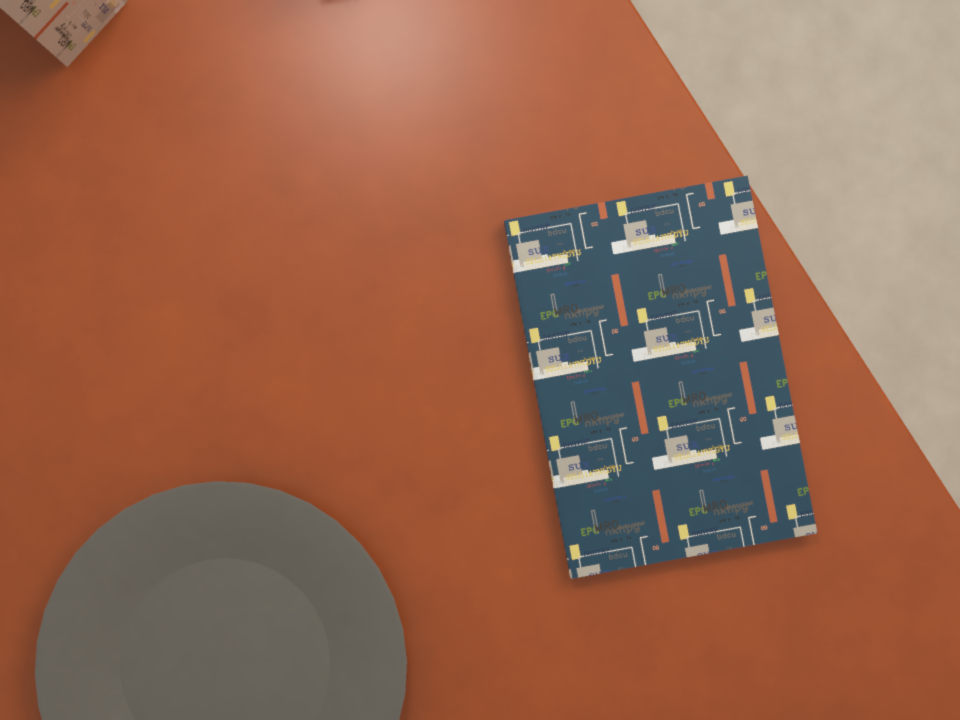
The length of the book at (x=659, y=377) is about 239mm.
The width of the book at (x=659, y=377) is 163mm.
